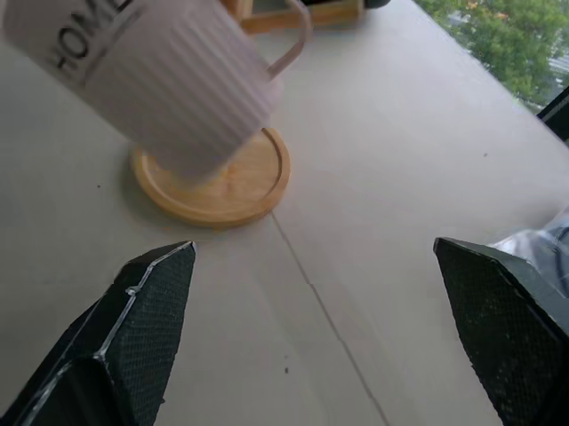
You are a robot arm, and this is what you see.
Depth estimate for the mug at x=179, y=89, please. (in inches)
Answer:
approximately 6.0 in
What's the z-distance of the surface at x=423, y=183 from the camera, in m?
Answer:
approximately 0.333 m
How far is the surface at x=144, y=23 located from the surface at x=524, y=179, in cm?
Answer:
approximately 38.7 cm
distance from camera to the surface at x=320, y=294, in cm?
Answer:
approximately 25.3 cm
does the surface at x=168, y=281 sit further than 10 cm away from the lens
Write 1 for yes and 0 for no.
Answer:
0
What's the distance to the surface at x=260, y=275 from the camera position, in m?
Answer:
approximately 0.253 m
